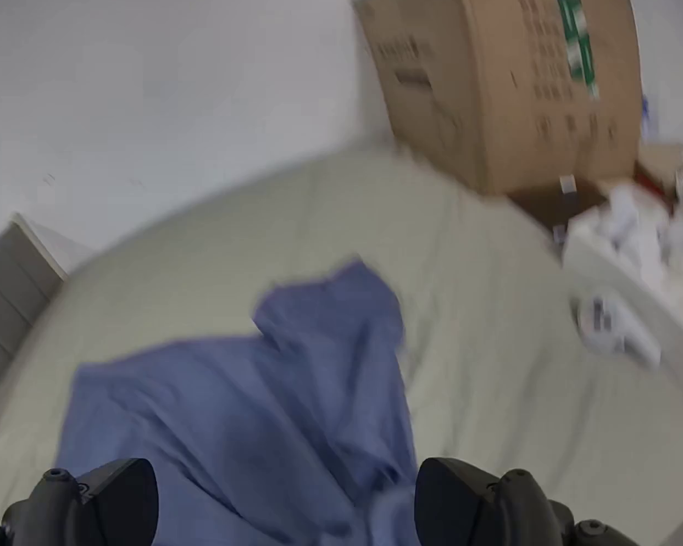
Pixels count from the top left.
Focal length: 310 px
(1) Looking at this photo, would you say pixel 518,168 is nearer to the camera than pixel 373,477?
Solution: No.
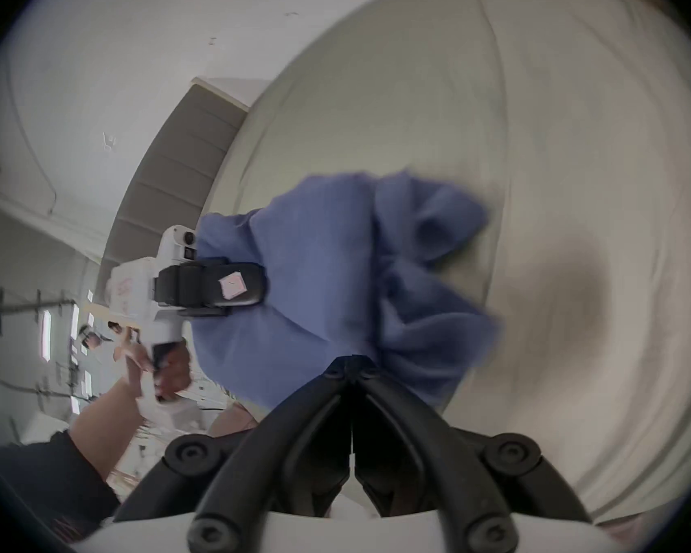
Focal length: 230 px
(2) Looking at this photo, would you say pixel 224,311 is nearer to the camera than pixel 525,317?
Solution: No.
